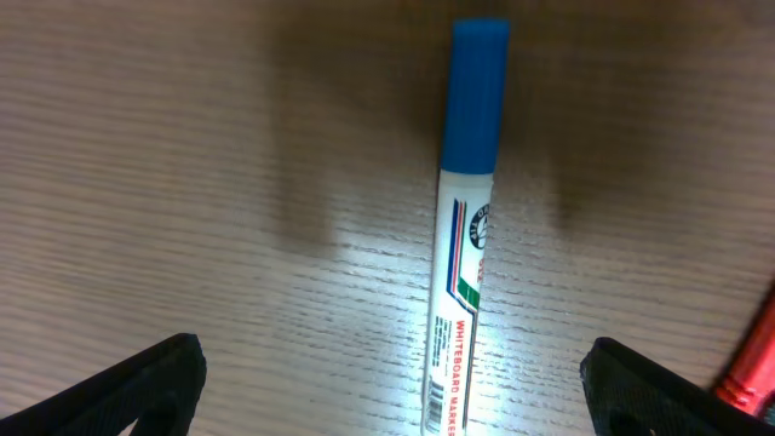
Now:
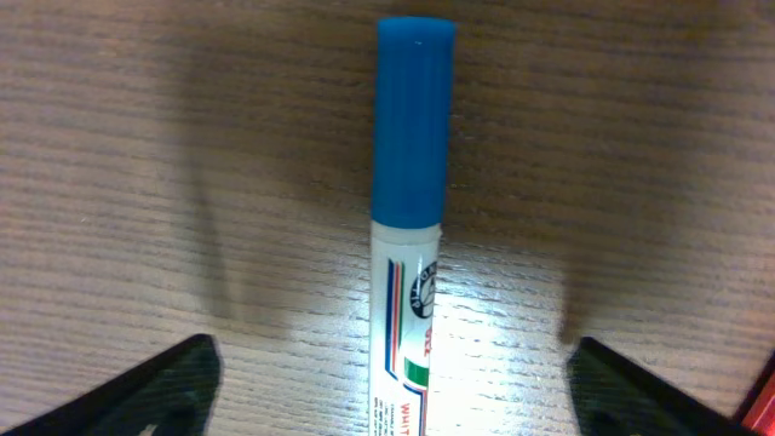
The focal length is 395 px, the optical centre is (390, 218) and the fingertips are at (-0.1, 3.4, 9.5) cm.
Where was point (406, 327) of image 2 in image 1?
[465, 256]
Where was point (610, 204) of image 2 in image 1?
[623, 166]
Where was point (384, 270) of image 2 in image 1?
[450, 207]
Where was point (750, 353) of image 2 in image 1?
[746, 295]
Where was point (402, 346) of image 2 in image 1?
[461, 271]
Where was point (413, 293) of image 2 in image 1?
[472, 227]
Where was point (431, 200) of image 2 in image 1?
[487, 154]
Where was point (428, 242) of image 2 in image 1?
[484, 187]
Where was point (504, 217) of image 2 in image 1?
[540, 175]
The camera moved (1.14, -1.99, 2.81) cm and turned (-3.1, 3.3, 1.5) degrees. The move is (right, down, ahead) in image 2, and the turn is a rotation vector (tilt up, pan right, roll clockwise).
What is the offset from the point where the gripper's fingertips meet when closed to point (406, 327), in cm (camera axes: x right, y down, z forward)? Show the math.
In image 1: (465, 256)
Lens distortion: small
Corrected for the turn = (465, 256) rotated by (3.1, -3.3, -1.5) degrees = (442, 233)
Disparity in y = 233 − 327 = -94 px
Pixels from centre = 233 − 218 = 15 px
Depth = (focal length × move down − pixels from centre × move ahead) ÷ disparity = (395 × (-1.99) − 15 × 2.81) ÷ (-94) = (-786.05 − 42.15) ÷ (-94) = -828.2 ÷ (-94) = 8.8 cm
Right of the camera = (x − centre x) × depth ÷ focal length = (406 − 390) × 8.8 ÷ 395 = 0.4 cm
Down from the camera = (y − centre y) × depth ÷ focal length = (327 − 218) × 8.8 ÷ 395 = 2.4 cm
From the fingertips = (right, down, depth) − fingertips = (0.4, 2.4, 8.8) − (-0.1, 3.4, 9.5) = (0.5, -1.0, -0.7) cm
Between the fingers? maybe
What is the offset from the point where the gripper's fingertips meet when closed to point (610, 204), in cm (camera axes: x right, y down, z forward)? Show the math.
In image 1: (623, 166)
Lens distortion: small
Corrected for the turn = (623, 166) rotated by (3.1, -3.3, -1.5) degrees = (594, 140)
Disparity in y = 140 − 204 = -64 px
Pixels from centre = 140 − 218 = -78 px
Depth = (focal length × move down − pixels from centre × move ahead) ÷ disparity = (395 × (-1.99) − (-78) × 2.81) ÷ (-64) = (-786.05 − (-219.18)) ÷ (-64) = -566.87 ÷ (-64) = 8.9 cm
Right of the camera = (x − centre x) × depth ÷ focal length = (610 − 390) × 8.9 ÷ 395 = 5.0 cm
Down from the camera = (y − centre y) × depth ÷ focal length = (204 − 218) × 8.9 ÷ 395 = -0.3 cm
From the fingertips = (right, down, depth) − fingertips = (5.0, -0.3, 8.9) − (-0.1, 3.4, 9.5) = (5.1, -3.7, -0.6) cm
Between the fingers? no
